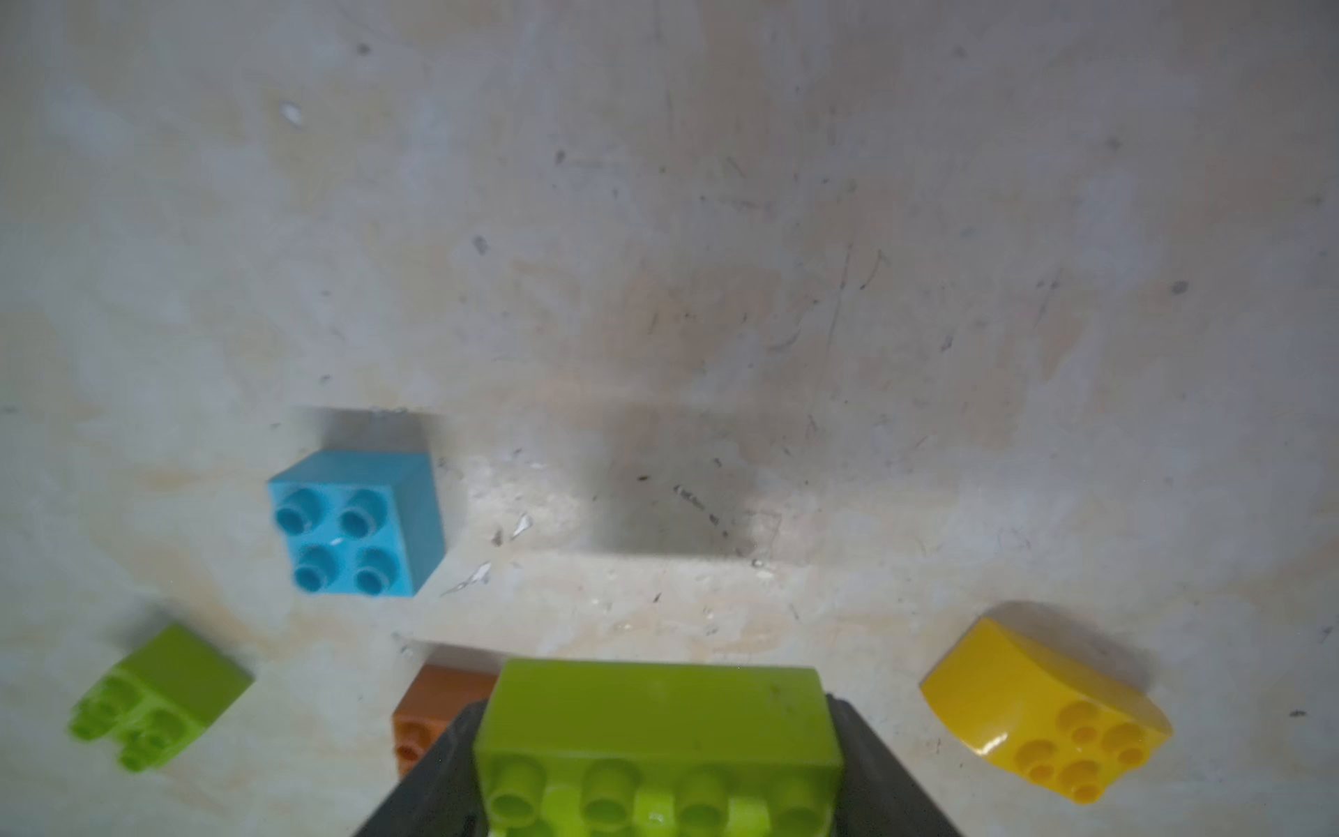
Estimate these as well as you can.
The yellow brick near [1043, 716] — how wide is it in reality? Use a full sentence.

The width across the yellow brick near [1043, 716] works out to 3.5 cm.

Is the long green brick near [611, 748] farther from the camera than the yellow brick near [1043, 716], or is it the other way around? Use a full sentence.

Between the long green brick near [611, 748] and the yellow brick near [1043, 716], the one lying at greater depth is the yellow brick.

